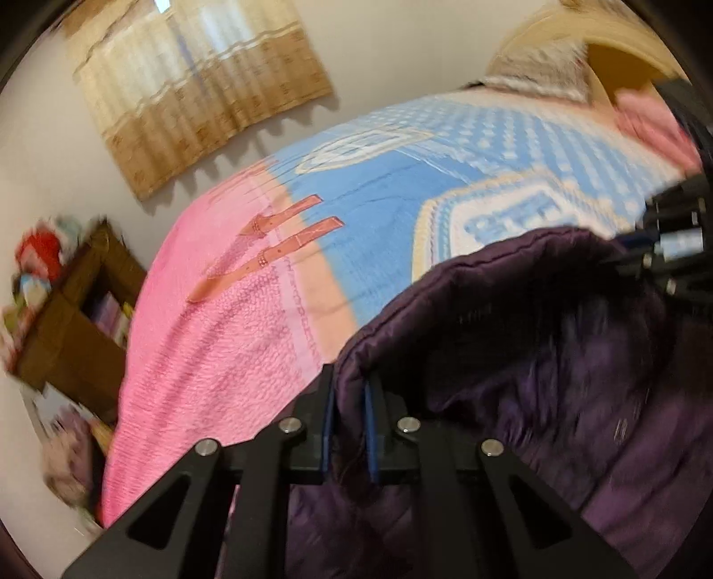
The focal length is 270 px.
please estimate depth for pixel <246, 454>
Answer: Maybe 66 millimeters.
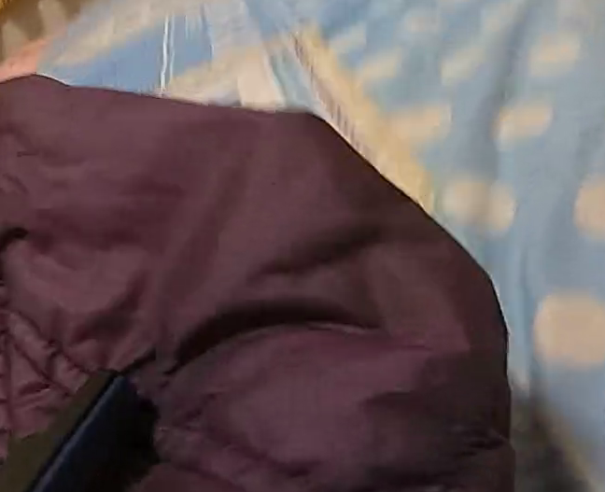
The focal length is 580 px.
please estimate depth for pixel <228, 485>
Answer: Maybe 89 millimeters.
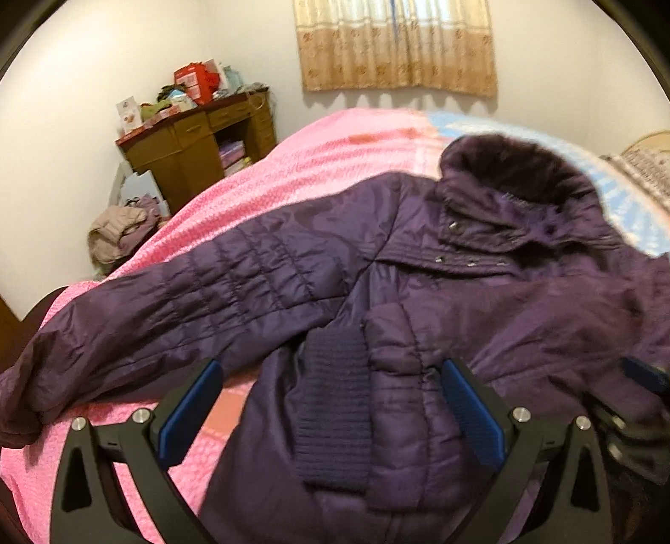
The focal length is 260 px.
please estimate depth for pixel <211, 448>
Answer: Maybe 109 millimeters.
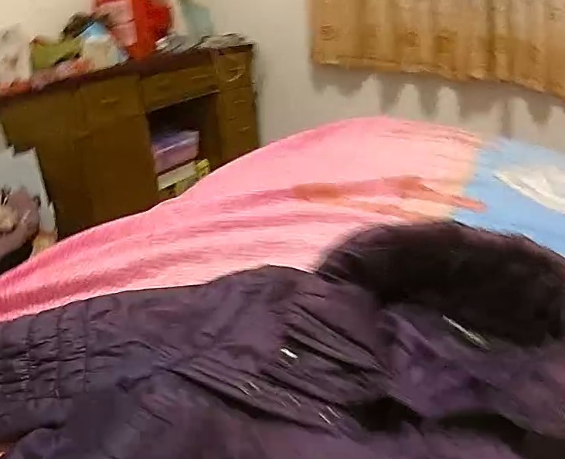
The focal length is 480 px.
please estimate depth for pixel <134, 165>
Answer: Maybe 1577 millimeters.
